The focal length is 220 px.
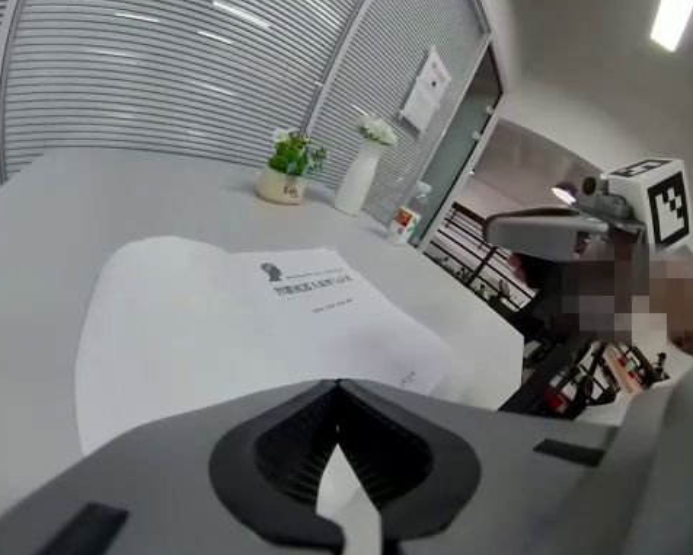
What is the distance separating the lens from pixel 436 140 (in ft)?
4.896

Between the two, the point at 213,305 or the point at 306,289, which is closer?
the point at 213,305

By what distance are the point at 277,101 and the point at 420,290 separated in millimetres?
859

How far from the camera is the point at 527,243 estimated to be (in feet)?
0.489

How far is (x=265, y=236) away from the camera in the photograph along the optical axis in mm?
356

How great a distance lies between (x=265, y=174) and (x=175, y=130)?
43.1 centimetres

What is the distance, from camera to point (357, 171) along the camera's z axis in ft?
2.115

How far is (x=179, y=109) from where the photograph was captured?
488 millimetres

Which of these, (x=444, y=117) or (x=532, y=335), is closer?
(x=532, y=335)

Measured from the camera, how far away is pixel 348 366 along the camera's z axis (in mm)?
204

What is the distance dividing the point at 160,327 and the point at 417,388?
24.9cm

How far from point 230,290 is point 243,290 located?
0.56 inches

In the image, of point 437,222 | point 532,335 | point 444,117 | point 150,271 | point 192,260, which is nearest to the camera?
point 150,271

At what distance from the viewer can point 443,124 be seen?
1419mm

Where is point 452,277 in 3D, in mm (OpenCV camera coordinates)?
(307, 2, 608)

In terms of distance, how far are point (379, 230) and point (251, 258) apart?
0.492 m

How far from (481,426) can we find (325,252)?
0.334 meters

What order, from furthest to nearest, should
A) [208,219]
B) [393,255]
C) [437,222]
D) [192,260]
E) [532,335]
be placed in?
[437,222]
[532,335]
[393,255]
[208,219]
[192,260]

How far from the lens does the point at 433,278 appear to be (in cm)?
52.3

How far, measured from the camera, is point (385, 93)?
3.124ft

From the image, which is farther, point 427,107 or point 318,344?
point 427,107

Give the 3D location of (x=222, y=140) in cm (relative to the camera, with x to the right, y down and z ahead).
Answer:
(-45.5, -50.3, 65.3)

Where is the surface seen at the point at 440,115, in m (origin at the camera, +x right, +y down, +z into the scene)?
(0.712, -1.193, 1.338)
